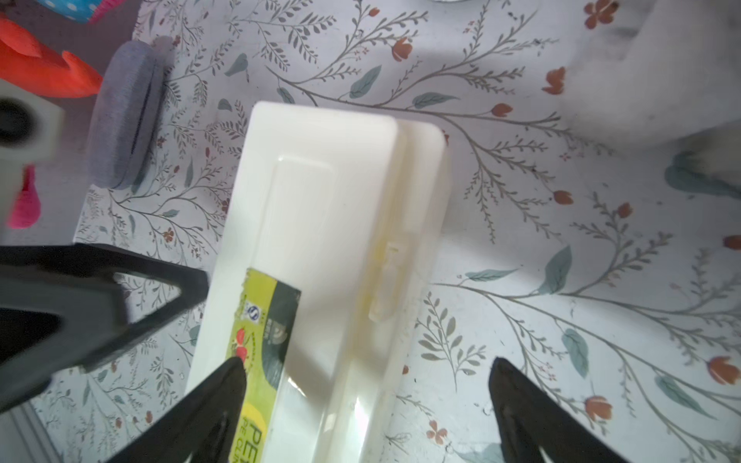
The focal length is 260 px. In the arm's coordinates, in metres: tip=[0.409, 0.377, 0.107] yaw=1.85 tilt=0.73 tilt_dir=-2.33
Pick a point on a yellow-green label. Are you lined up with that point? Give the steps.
Yellow-green label: at (268, 299)
Spot straight below the gripper: (381, 363)
Error right in the image ≈ -0.044 m
Error up in the image ≈ 0.024 m
Image right, in the arm's axes = (cos(yaw), sin(yaw)) = (cos(1.85), sin(1.85)) = (-0.276, 0.961)
Image up, in the arm's axes = (-sin(yaw), cos(yaw)) = (-0.961, -0.276)
Move = error right × image right + error up × image up = -0.044 × (-0.276, 0.961) + 0.024 × (-0.961, -0.276) = (-0.011, -0.049) m
Goal = tip + move = (0.409, 0.377) + (-0.011, -0.049) = (0.398, 0.328) m
Distance to move = √((-0.011)² + (-0.049)²) = 0.050 m
Lined up (within 0.02 m)? 0.050 ≥ 0.02, so no
